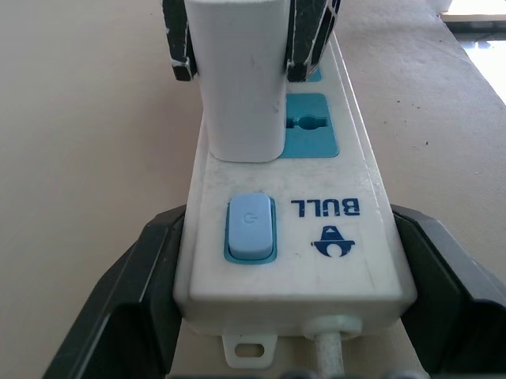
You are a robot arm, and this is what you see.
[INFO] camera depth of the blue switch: 8 centimetres.
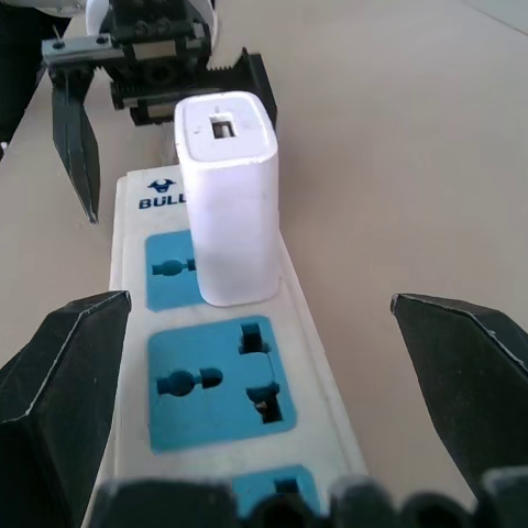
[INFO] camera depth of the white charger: 11 centimetres.
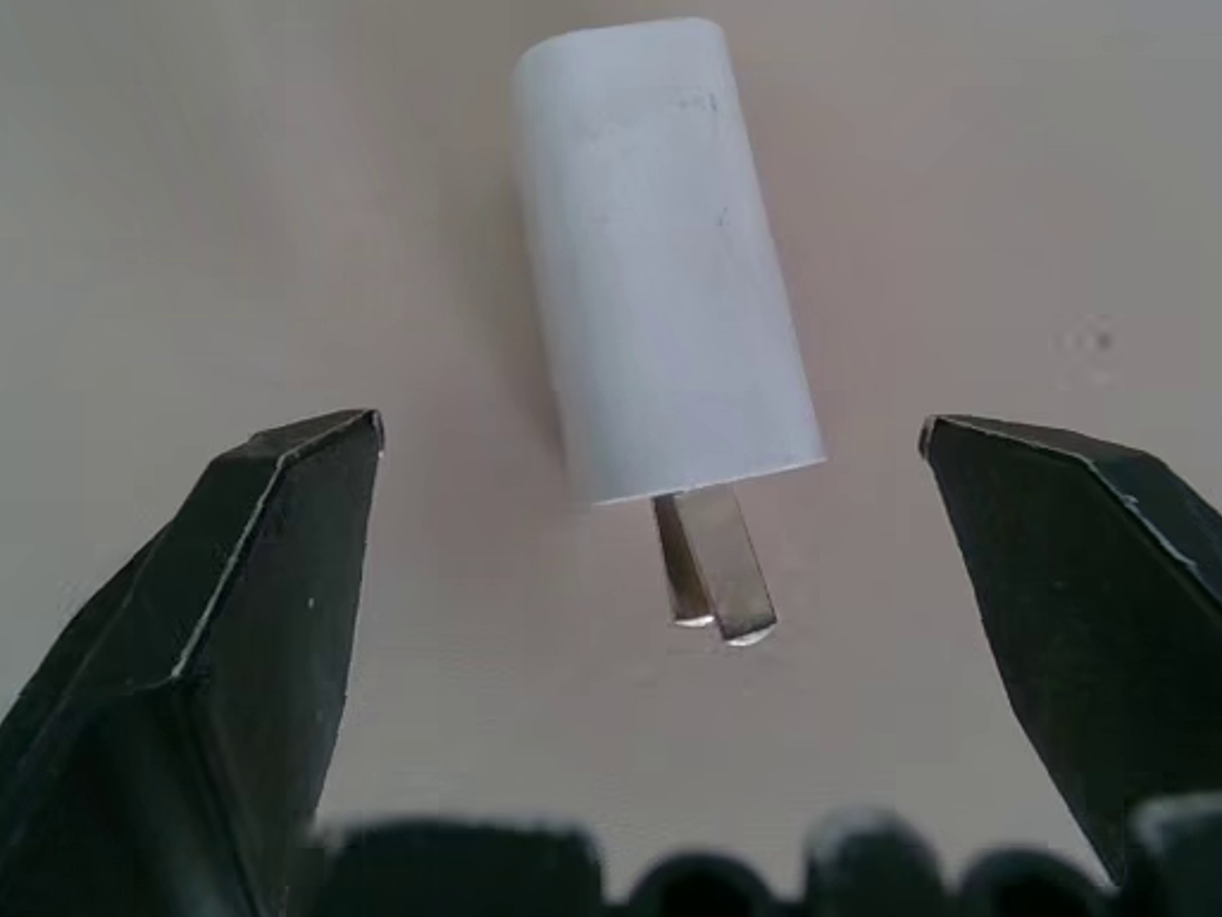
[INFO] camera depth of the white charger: 11 centimetres.
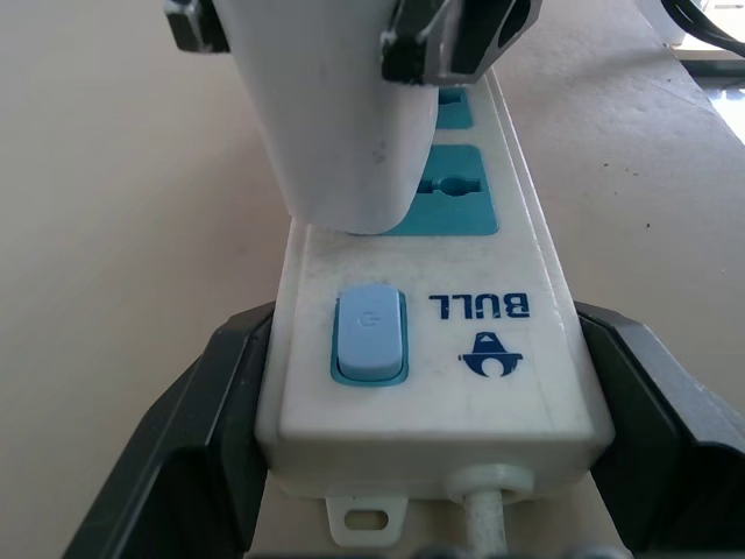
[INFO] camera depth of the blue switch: 8 centimetres.
